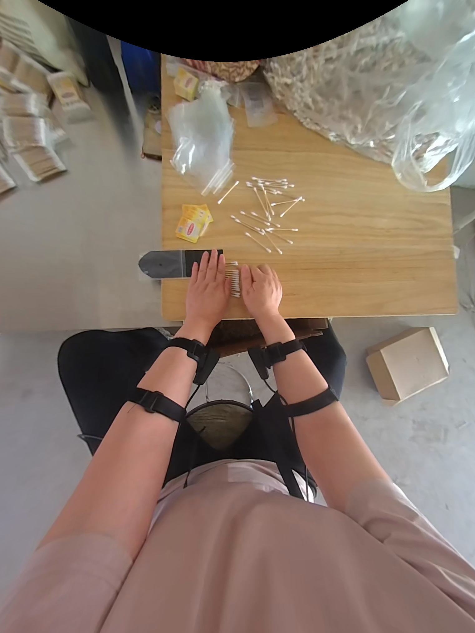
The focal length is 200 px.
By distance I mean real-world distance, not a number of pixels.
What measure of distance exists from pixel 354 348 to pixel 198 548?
107.3 centimetres

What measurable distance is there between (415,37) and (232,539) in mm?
927

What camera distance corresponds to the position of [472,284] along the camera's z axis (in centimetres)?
113.0

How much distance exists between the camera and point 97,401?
45.2 centimetres

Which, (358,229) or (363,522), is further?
(358,229)

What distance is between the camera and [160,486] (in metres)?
0.25

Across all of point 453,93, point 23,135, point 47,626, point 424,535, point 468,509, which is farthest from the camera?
point 468,509

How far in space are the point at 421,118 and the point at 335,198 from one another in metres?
0.20

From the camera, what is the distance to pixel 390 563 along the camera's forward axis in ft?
0.57

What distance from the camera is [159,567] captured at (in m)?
0.17

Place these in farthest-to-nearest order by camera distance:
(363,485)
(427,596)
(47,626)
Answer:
(363,485)
(427,596)
(47,626)

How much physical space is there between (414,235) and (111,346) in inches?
32.01

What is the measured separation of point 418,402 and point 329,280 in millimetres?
1051

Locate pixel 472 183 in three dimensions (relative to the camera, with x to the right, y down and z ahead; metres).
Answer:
(1.244, -0.704, 1.082)

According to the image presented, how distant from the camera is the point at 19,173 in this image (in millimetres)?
444

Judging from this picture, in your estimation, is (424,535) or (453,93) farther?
(453,93)

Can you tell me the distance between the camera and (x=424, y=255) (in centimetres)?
53.6

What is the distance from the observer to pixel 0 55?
43.3cm

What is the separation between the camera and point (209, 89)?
45.8 cm

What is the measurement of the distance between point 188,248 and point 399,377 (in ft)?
3.60

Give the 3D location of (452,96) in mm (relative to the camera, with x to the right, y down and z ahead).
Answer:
(395, -404, 375)

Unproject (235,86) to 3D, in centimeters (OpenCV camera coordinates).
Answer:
(-0.5, -53.3, 47.4)
